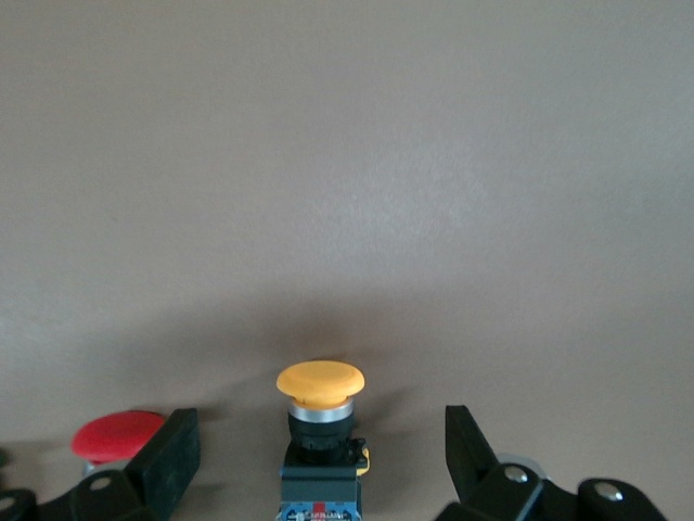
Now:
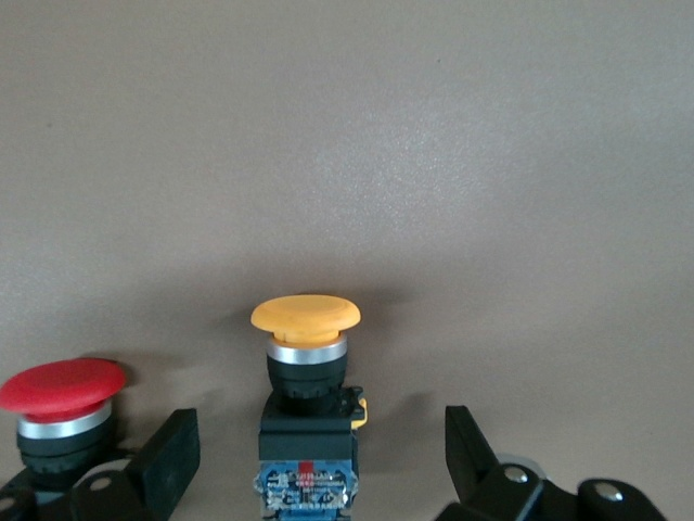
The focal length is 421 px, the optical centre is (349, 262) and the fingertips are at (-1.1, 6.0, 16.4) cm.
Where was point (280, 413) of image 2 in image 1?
[298, 461]
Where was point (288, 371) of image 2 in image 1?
[306, 428]
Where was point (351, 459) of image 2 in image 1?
[356, 501]
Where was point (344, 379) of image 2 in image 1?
[351, 432]
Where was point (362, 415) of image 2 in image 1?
[365, 464]
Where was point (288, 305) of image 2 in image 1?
[307, 373]
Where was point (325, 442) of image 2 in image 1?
[334, 487]
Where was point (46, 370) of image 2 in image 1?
[104, 422]
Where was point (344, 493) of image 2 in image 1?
out of view
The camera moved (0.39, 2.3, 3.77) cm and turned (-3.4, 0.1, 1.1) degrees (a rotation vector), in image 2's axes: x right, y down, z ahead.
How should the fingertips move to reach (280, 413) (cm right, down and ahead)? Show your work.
In image 1: (298, 461)
Lens distortion: small
Corrected for the turn = (298, 461) rotated by (3.4, -0.1, -1.1) degrees = (302, 432)
Shift in x = 302 - 280 = 22 px
Pixels from centre = 302 - 349 = -47 px
Depth = (focal length × move right - pixels from centre × move ahead) / shift = (421 × 0.39 - (-47) × 3.77) / 22 = (164.19 - (-177.19)) / 22 = 341.38 / 22 = 15.5 cm
Right of the camera = (x - centre x) × depth / focal length = (280 - 349) × 15.5 / 421 = -2.5 cm
Down from the camera = (y - centre y) × depth / focal length = (413 - 262) × 15.5 / 421 = 5.6 cm
From the fingertips = (right, down, depth) - fingertips = (-2.5, 5.6, 15.5) - (-1.1, 6.0, 16.4) = (-1.4, -0.4, -0.9) cm
If I closed now, would that point be between the fingertips? yes
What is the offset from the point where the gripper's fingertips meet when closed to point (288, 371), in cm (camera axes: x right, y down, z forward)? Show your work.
In image 1: (306, 428)
Lens distortion: small
Corrected for the turn = (306, 428) rotated by (3.4, -0.1, -1.1) degrees = (309, 401)
Shift in y = 401 - 371 = 30 px
Pixels from centre = 401 - 262 = 139 px
Depth = (focal length × move down - pixels from centre × move ahead) / shift = (421 × 2.3 - 139 × 3.77) / 30 = (968.3 - 524.03) / 30 = 444.27 / 30 = 14.8 cm
Right of the camera = (x - centre x) × depth / focal length = (288 - 349) × 14.8 / 421 = -2.1 cm
Down from the camera = (y - centre y) × depth / focal length = (371 - 262) × 14.8 / 421 = 3.8 cm
From the fingertips = (right, down, depth) - fingertips = (-2.1, 3.8, 14.8) - (-1.1, 6.0, 16.4) = (-1.0, -2.2, -1.6) cm
If I closed now, would that point be between the fingertips? no
